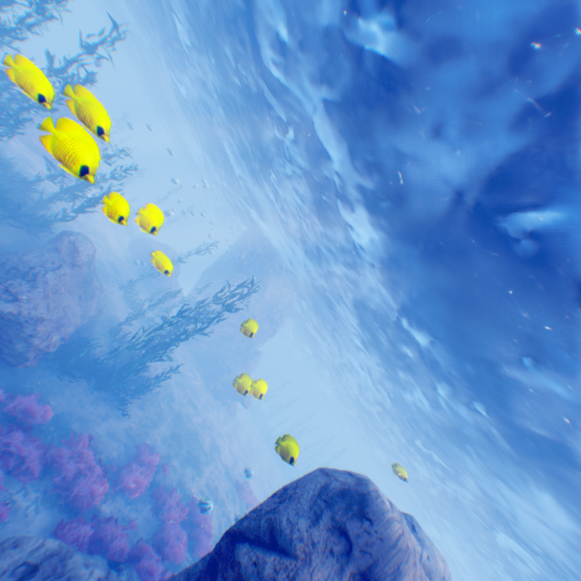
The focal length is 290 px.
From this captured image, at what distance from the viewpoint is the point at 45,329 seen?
10352 mm

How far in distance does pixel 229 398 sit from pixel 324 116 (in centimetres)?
2463

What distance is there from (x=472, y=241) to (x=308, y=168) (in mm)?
9013

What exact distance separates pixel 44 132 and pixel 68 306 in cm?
1575

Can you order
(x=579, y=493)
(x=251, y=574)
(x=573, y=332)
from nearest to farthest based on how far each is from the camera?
(x=251, y=574)
(x=573, y=332)
(x=579, y=493)

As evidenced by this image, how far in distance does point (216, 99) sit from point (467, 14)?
1960 cm

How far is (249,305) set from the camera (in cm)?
3019

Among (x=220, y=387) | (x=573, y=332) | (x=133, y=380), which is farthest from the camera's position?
(x=220, y=387)

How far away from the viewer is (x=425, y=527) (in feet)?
145

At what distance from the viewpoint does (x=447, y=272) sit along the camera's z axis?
10156mm

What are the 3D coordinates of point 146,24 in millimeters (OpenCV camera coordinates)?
(-13041, -24148, 26328)

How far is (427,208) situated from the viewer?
30.7 feet

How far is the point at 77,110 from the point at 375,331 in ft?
58.4

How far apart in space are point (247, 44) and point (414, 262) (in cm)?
1248

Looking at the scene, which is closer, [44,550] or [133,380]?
[44,550]

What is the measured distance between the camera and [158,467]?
12930 millimetres

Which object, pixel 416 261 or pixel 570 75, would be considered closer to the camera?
pixel 570 75

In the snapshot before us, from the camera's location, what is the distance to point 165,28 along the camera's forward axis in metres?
22.3

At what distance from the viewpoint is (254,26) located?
39.8 feet

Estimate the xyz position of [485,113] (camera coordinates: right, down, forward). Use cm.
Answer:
(430, -390, 641)

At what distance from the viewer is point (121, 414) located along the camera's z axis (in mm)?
13656

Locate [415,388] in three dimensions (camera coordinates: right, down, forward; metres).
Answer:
(7.84, 6.18, 18.23)
